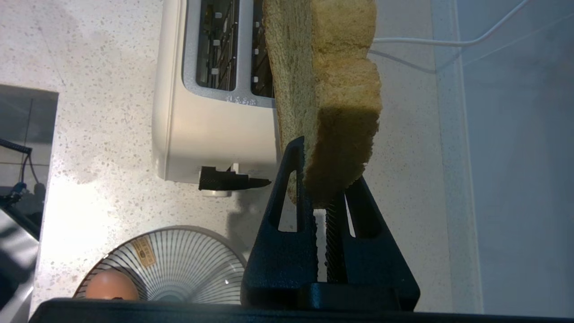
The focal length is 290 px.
<question>Pixel <192, 158> vs pixel <77, 167>: is the first one nearer the camera? True or false?</question>
<answer>true</answer>
<question>Point to a toaster, then give the depth in millimetres.</question>
<answer><210, 111>, 195 millimeters</answer>
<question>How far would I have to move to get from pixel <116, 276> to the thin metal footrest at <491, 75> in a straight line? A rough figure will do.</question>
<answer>I don't see the thin metal footrest anywhere in the frame.</answer>
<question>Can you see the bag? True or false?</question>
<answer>false</answer>
